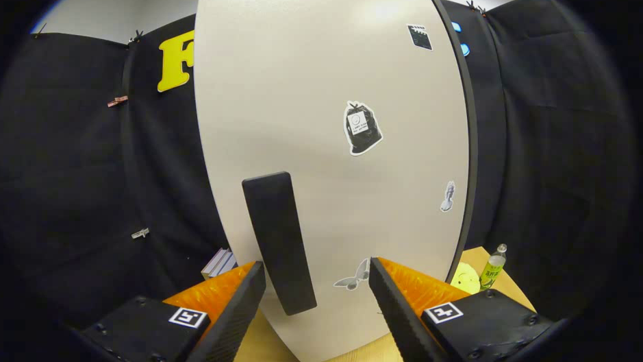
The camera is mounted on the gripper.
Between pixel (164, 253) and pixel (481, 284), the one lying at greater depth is pixel (164, 253).
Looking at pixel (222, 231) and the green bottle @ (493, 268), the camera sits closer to the green bottle @ (493, 268).
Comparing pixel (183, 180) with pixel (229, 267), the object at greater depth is pixel (183, 180).
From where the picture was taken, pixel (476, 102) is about 78.5 cm away.
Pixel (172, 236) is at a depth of 79.3 cm.
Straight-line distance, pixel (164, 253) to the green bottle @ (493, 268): 126.7 cm.
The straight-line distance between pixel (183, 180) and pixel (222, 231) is 27.7 cm.
